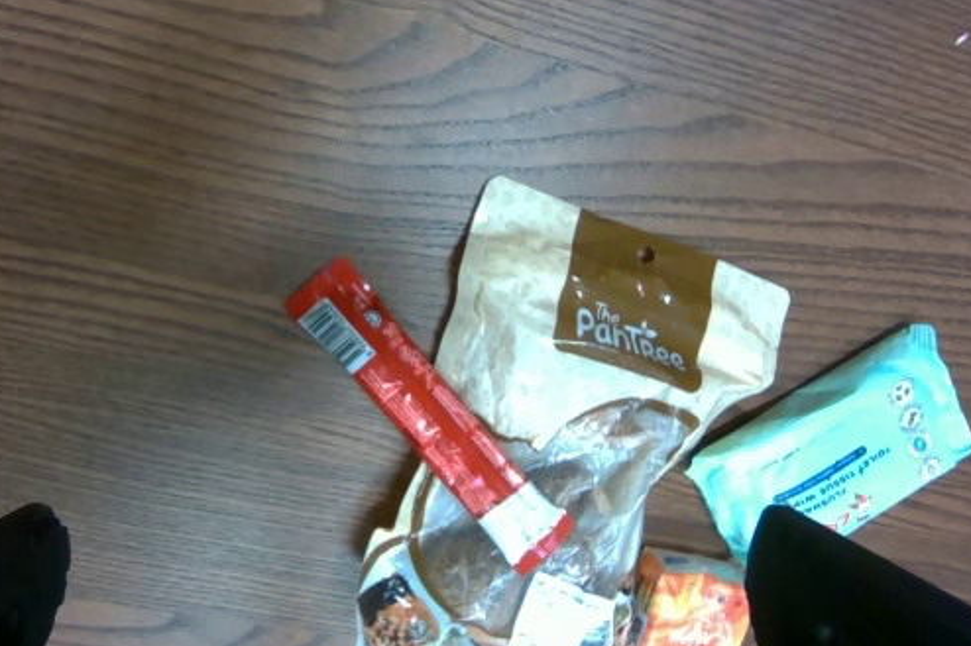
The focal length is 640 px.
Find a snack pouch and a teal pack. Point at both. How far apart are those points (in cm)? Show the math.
Snack pouch: pixel (612, 334), depth: about 26.5 cm
Teal pack: pixel (863, 434), depth: about 29.3 cm
Gap across the image: about 13.6 cm
Depth gap = 29.3 - 26.5 = 2.8 cm
Straight-line distance = sqrt(gap across the image^2 + depth gap^2) = sqrt(13.6^2 + 2.8^2) = 13.9 cm
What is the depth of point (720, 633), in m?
0.307
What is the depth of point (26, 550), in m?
0.077
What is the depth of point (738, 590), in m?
0.091
